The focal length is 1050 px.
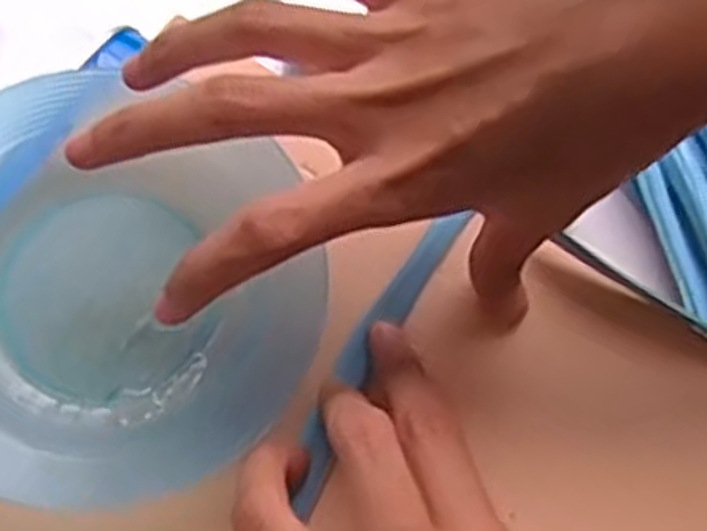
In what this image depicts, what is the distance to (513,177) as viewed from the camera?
261 millimetres

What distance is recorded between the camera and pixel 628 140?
25.1 cm

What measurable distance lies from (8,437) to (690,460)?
0.20 meters

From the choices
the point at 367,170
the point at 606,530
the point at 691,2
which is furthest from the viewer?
the point at 606,530

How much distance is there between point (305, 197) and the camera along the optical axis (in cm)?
25.7

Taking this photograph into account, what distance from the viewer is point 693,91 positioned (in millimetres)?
239

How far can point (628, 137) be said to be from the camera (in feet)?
0.82

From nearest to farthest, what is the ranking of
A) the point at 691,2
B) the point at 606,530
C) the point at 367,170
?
the point at 691,2
the point at 367,170
the point at 606,530

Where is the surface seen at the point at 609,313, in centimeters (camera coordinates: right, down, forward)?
(7.8, 1.5, 32.7)

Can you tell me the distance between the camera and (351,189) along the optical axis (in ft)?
0.85

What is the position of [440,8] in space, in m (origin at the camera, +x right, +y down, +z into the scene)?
(0.022, -0.065, 0.266)

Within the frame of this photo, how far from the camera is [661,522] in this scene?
0.31 metres

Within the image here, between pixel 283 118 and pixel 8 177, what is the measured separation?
103 millimetres

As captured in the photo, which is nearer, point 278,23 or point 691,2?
point 691,2

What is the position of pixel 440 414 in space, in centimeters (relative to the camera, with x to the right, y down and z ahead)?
(2.4, 4.1, 29.0)

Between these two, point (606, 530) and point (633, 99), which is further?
point (606, 530)

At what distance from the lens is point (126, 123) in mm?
265

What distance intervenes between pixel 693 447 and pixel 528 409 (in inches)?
1.91

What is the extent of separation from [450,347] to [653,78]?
114mm

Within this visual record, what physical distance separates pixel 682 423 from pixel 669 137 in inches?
4.08

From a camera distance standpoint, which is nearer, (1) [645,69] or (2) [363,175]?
(1) [645,69]

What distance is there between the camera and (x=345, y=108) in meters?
0.26

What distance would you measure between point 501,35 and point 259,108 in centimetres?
6.0
